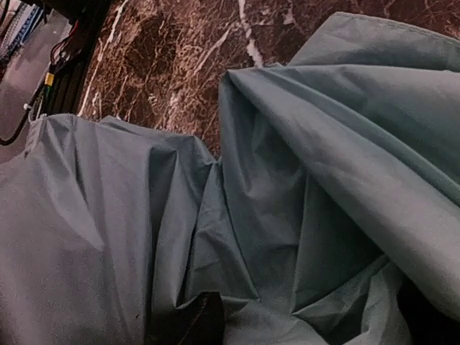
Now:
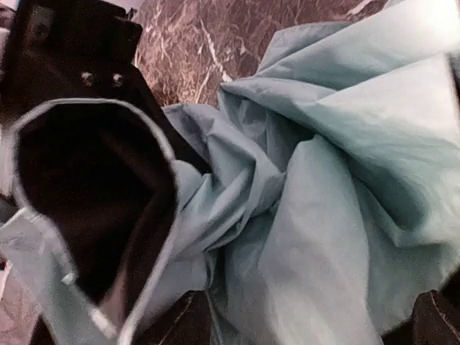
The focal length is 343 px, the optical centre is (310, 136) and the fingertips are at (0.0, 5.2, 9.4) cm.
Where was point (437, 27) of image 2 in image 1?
out of view
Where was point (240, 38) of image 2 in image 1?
[288, 0]
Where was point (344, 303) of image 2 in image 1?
out of view
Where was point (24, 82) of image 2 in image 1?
out of view
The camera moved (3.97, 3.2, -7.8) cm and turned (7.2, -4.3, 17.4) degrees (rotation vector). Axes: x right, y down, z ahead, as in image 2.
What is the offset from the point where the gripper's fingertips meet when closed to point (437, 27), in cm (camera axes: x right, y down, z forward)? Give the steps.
Match in image 1: out of view, so can't triangulate
Estimated depth ≈ 9.7 cm
Right of the camera ≈ 3.9 cm
Down from the camera ≈ -3.4 cm
Offset = (right, down, depth) − fingertips = (3.9, -3.4, 9.7) − (0.0, 5.2, 9.4) = (3.9, -8.6, 0.3) cm
Would closing now pinch that exact spot? no
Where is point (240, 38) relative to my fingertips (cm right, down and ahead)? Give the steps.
Match in image 1: (288, 0)
Lens distortion: small
Corrected for the turn = (288, 0) rotated by (-7.2, 4.3, -17.4) degrees = (282, 56)
Parallax in x = 282 − 240 = 42 px
Pixels from centre = 282 − 310 = -28 px
Depth = (focal length × move right − pixels from centre × move ahead) / parallax = (343 × 3.97 − (-28) × (-7.8)) / 42 = (1361.71 − 218.4) / 42 = 1143.31 / 42 = 27.2 cm
Right of the camera ≈ -5.8 cm
Down from the camera ≈ -8.1 cm
Offset = (right, down, depth) − fingertips = (-5.8, -8.1, 27.2) − (0.0, 5.2, 9.4) = (-5.8, -13.3, 17.8) cm
Would closing now pinch that exact spot? no
